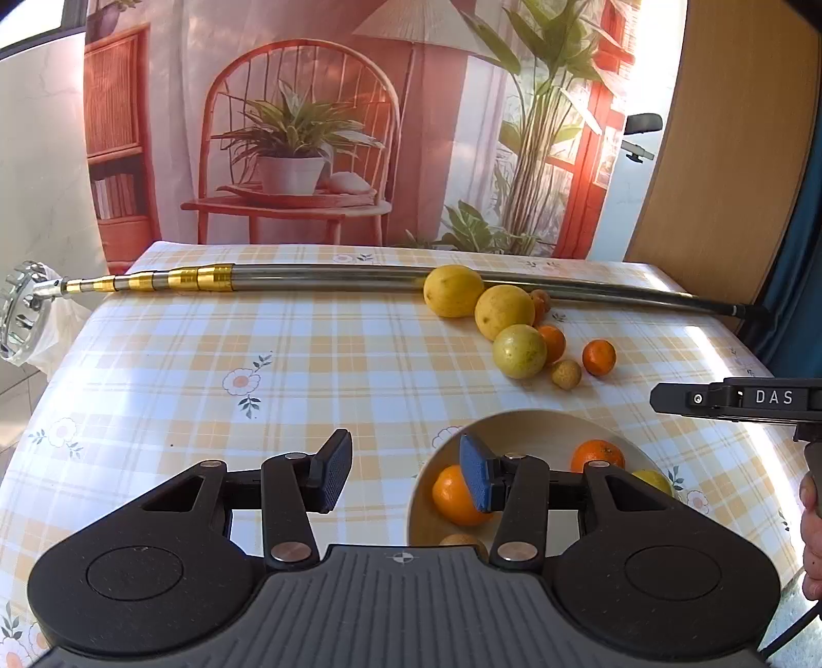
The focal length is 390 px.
Question: What width must the gripper clear to close on the yellow fruit at (452, 288)? Use centimetres. No need to be exact.
Answer: About 6 cm.

Question: Depth-wise, which is further back, the cream plate or the yellow fruit at (452, 288)?
Answer: Looks like the yellow fruit.

Question: Estimate depth: the orange at (449, 493). Use centimetres. No need to be exact.
Answer: Somewhere near 20 cm.

